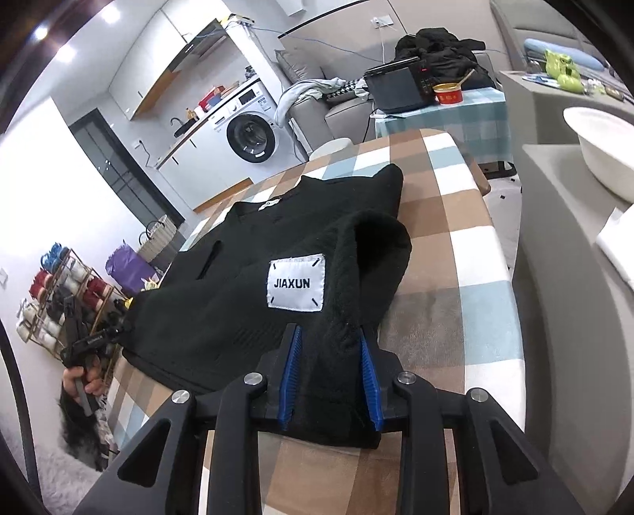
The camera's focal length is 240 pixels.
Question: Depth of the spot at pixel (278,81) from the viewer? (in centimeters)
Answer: about 158.2 centimeters

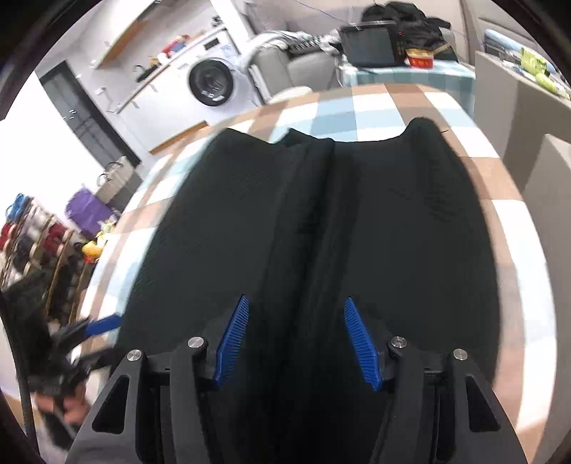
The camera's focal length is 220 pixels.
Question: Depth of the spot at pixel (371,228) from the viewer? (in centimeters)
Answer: about 14.4 centimeters

